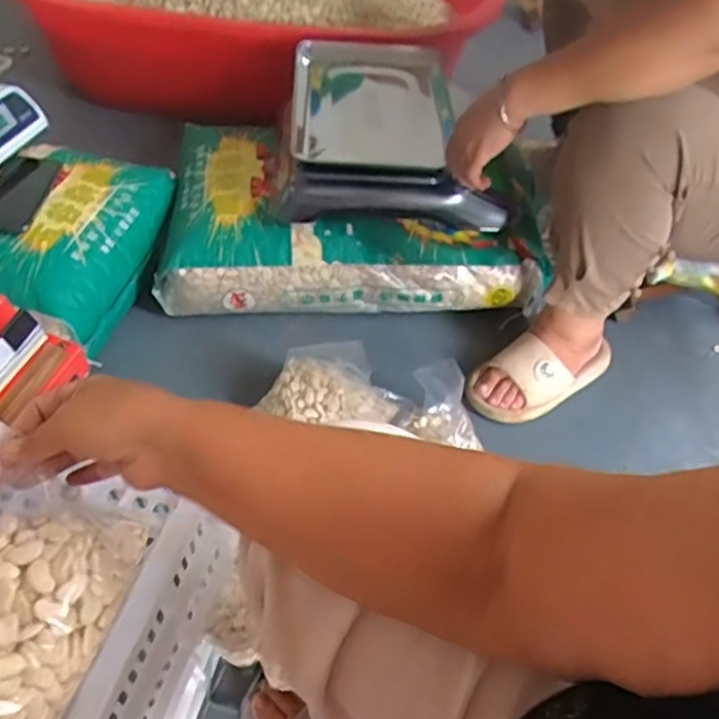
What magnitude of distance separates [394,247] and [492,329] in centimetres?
24.6

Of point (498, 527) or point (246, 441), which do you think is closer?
point (498, 527)

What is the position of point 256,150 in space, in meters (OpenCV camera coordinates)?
(-0.164, -0.331, 1.067)

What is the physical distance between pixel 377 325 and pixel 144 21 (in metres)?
0.656

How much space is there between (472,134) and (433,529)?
0.568m

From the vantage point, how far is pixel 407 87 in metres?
1.085

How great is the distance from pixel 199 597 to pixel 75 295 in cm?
45.1

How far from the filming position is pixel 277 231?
3.205 feet

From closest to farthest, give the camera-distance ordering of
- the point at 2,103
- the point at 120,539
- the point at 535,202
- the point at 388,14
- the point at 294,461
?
the point at 294,461 → the point at 120,539 → the point at 2,103 → the point at 535,202 → the point at 388,14

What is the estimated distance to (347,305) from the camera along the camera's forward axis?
1.028 meters

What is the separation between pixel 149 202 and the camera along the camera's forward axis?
1031mm

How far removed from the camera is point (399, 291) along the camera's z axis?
39.94 inches

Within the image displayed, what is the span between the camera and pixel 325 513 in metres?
0.390

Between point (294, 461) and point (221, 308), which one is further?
point (221, 308)

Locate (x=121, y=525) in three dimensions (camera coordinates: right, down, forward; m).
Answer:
(-0.176, 0.123, 0.498)

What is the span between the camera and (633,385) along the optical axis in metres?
1.026

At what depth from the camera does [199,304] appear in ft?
3.267

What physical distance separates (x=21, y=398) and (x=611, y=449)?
74.2cm

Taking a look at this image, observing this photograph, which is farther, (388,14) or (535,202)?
(388,14)

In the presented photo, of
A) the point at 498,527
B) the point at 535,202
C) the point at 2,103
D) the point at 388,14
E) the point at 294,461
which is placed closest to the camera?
the point at 498,527

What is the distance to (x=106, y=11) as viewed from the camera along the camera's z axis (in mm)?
1156

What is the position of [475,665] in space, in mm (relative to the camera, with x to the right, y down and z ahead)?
(69, 181, 399)

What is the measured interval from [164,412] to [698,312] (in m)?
0.995
